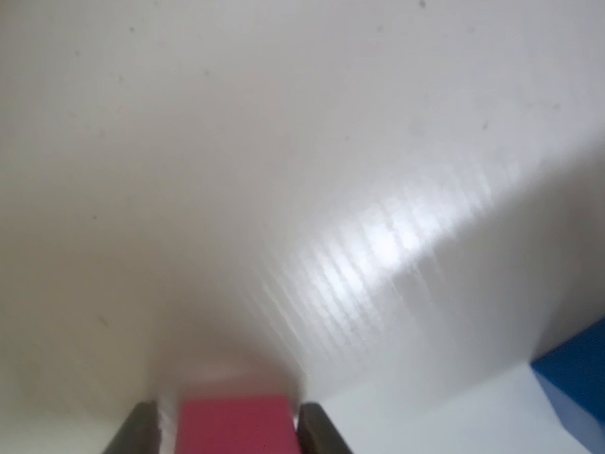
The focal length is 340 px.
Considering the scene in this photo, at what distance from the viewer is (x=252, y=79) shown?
0.228 ft

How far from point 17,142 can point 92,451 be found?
82 millimetres

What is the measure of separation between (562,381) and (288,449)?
0.244 feet

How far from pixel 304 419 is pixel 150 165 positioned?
7.0cm

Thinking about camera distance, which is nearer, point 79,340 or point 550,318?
point 79,340

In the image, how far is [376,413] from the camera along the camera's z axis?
104 mm

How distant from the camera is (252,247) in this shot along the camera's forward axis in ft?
0.264

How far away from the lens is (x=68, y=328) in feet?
0.246

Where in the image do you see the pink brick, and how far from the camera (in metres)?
(235, 451), 0.077 metres

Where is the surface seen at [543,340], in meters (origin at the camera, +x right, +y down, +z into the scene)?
(0.063, 0.029, 0.108)

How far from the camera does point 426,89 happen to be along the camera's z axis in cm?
7.9

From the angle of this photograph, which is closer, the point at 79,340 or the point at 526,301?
the point at 79,340

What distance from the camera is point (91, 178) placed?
0.067 metres

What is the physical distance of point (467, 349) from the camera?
0.104m

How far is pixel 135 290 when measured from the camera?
0.251 feet

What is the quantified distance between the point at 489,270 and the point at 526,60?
4.5 centimetres

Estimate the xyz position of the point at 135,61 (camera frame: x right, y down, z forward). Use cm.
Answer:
(-3.4, -3.2, 6.3)
